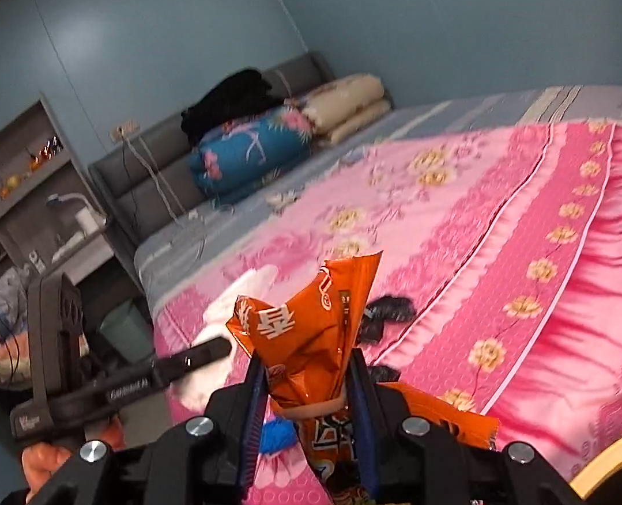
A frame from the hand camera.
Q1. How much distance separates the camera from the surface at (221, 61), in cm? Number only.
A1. 222.2

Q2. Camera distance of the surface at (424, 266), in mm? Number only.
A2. 623

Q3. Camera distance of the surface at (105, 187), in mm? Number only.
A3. 1882

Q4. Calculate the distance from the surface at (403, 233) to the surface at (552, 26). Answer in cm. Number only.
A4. 133.3

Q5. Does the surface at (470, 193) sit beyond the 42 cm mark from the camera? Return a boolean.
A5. True

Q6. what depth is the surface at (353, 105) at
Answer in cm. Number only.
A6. 198.7

